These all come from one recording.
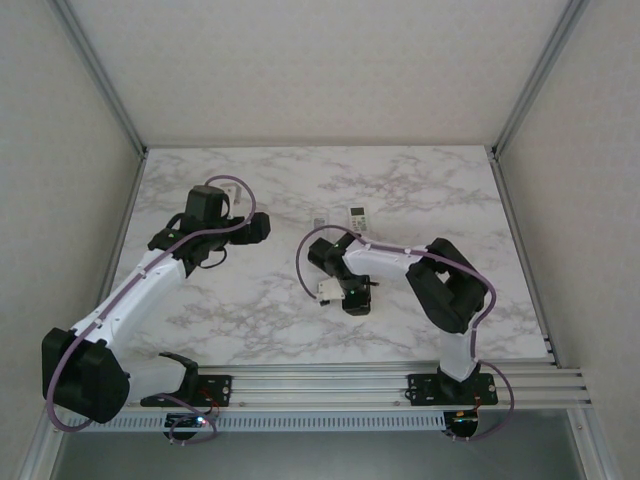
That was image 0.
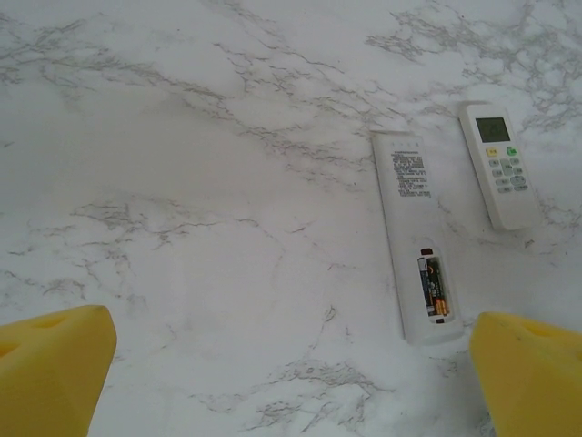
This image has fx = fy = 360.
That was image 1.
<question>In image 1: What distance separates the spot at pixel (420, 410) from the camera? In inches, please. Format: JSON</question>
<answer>{"answer_in": 11.0}</answer>
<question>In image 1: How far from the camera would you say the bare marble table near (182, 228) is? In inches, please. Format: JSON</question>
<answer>{"answer_in": 10.5}</answer>
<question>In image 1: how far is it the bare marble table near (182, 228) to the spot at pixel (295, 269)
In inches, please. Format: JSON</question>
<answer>{"answer_in": 3.6}</answer>
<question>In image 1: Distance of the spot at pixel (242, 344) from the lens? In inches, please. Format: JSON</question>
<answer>{"answer_in": 10.1}</answer>
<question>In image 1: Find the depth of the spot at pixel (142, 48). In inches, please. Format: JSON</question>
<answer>{"answer_in": 11.6}</answer>
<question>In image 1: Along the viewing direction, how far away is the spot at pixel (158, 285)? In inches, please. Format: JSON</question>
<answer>{"answer_in": 9.9}</answer>
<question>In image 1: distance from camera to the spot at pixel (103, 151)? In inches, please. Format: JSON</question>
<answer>{"answer_in": 10.4}</answer>
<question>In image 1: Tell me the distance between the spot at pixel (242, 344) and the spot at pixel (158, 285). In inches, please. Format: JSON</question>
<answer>{"answer_in": 2.9}</answer>
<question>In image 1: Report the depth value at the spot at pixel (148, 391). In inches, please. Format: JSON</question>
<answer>{"answer_in": 9.2}</answer>
